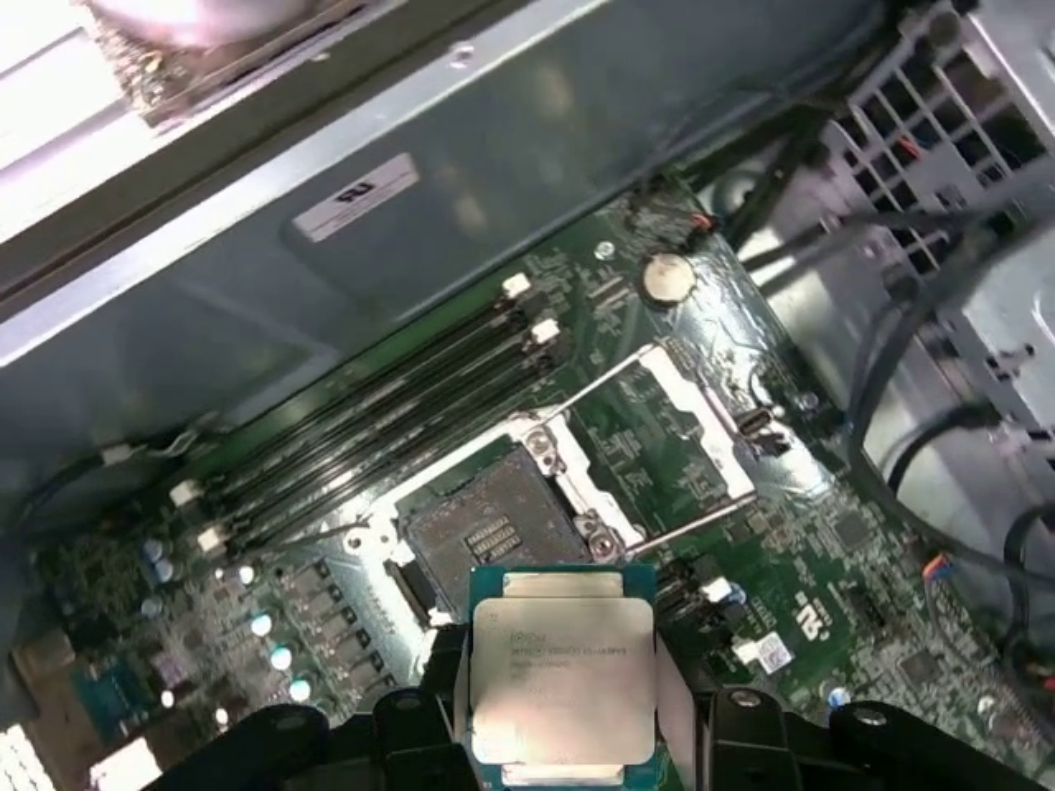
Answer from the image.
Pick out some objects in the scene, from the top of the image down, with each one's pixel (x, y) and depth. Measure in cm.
1. black cable: [923, 223], 24.8 cm
2. black cable: [971, 259], 19.0 cm
3. black cable: [877, 325], 27.6 cm
4. green computer motherboard: [551, 411], 25.9 cm
5. black cable: [976, 416], 26.7 cm
6. black cable: [1016, 539], 24.3 cm
7. black cable: [930, 587], 24.0 cm

